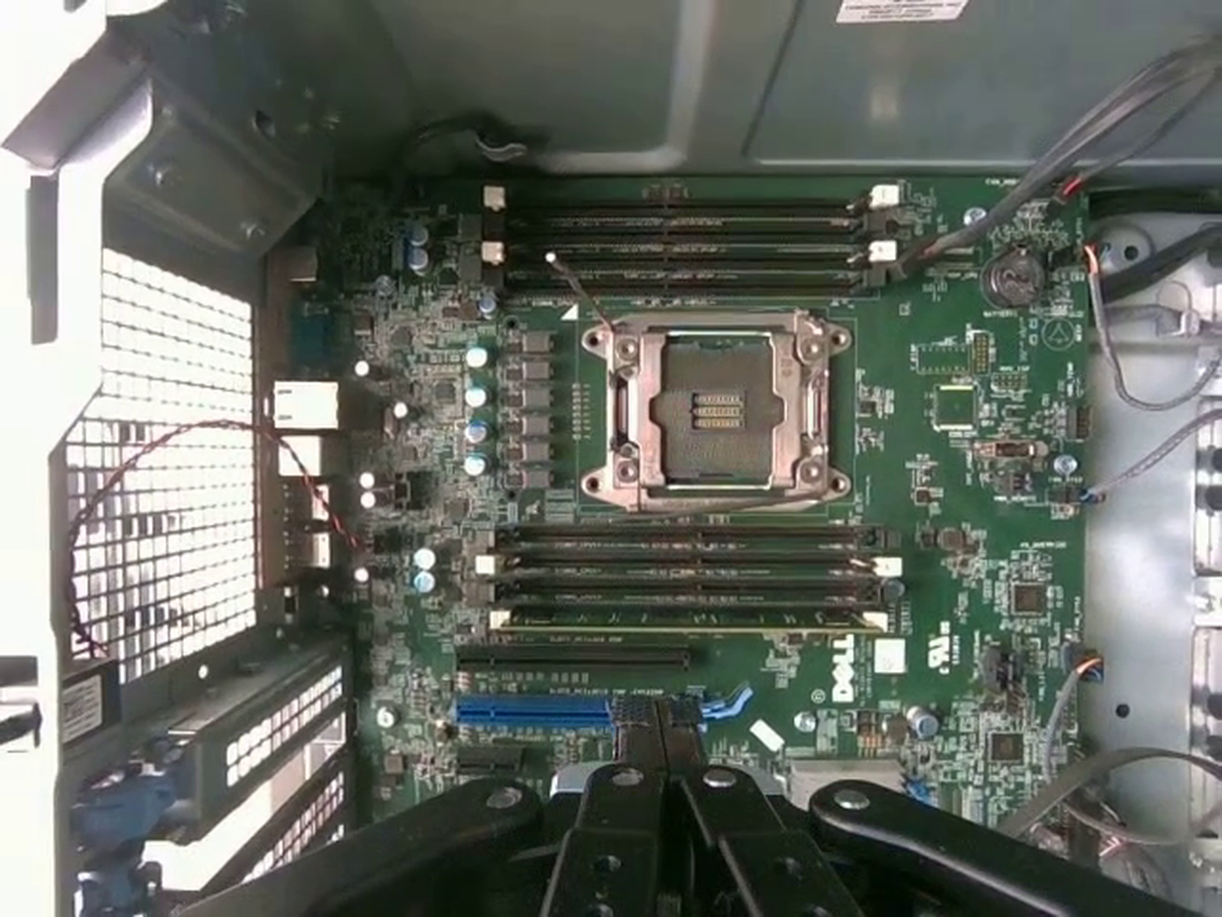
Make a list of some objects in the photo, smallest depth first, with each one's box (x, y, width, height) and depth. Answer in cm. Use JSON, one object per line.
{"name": "gray cable", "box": [899, 36, 323, 233], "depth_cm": 20.3}
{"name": "gray cable", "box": [1083, 409, 139, 93], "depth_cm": 23.3}
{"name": "gray cable", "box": [997, 747, 225, 99], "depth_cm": 27.9}
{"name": "black PCIe slot", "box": [454, 642, 239, 30], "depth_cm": 28.7}
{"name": "blue PCIe slot", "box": [454, 695, 157, 35], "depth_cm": 28.9}
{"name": "green computer motherboard", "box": [292, 178, 796, 645], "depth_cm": 29.0}
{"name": "black PCIe slot", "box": [512, 197, 347, 19], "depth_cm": 29.0}
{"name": "silver cylindrical capacitor", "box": [905, 705, 34, 36], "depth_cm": 29.1}
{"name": "black PCIe slot", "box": [508, 216, 357, 27], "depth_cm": 29.2}
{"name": "black PCIe slot", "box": [504, 546, 351, 23], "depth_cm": 29.3}
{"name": "black PCIe slot", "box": [502, 518, 392, 32], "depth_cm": 29.4}
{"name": "gray cable", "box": [1088, 273, 134, 138], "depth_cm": 29.6}

